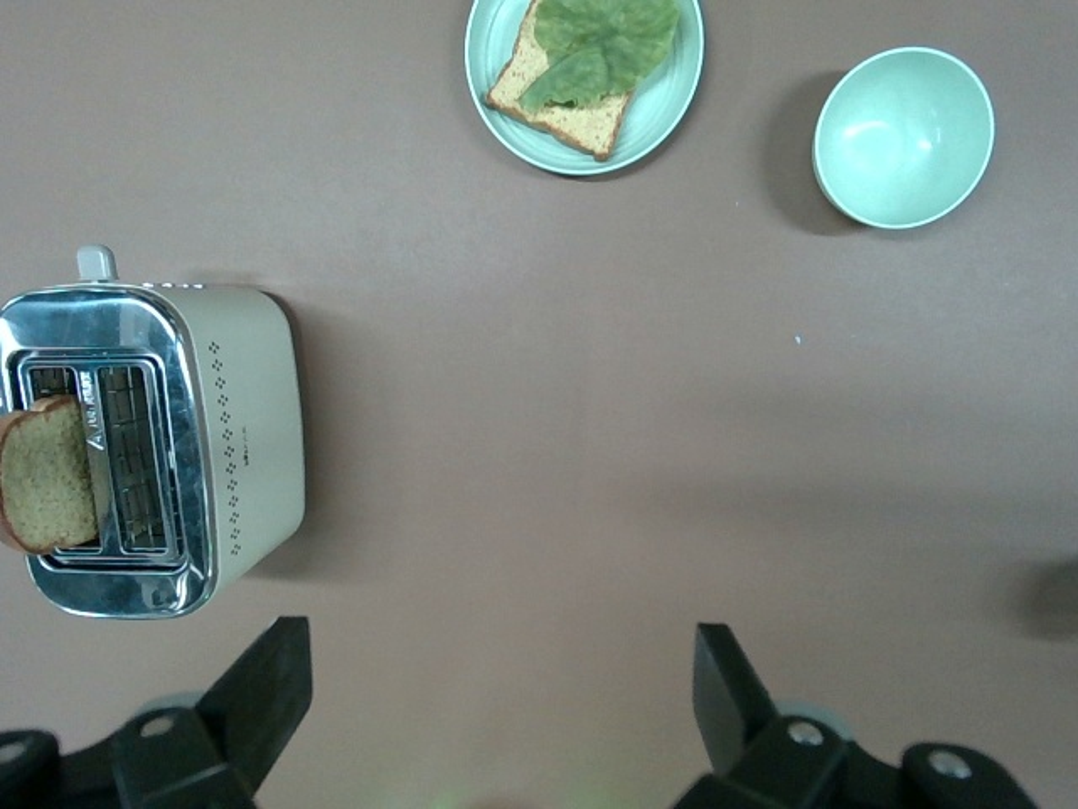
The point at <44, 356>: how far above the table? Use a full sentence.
Measured up from the table, the point at <44, 356> is at 0.17 meters.
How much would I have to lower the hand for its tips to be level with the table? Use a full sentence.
To bring its tips level with the table, the hand must descend 0.46 meters.
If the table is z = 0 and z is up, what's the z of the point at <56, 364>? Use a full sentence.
Measured up from the table, the point at <56, 364> is at 0.17 meters.
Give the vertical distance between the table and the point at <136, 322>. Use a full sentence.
Relative to the table, the height of the point at <136, 322> is 0.17 meters.
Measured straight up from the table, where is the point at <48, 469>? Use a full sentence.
Measured up from the table, the point at <48, 469> is at 0.19 meters.
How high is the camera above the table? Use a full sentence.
The lens's height over the table is 0.61 meters.
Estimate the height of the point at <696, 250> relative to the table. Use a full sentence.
Measured up from the table, the point at <696, 250> is at 0.00 meters.
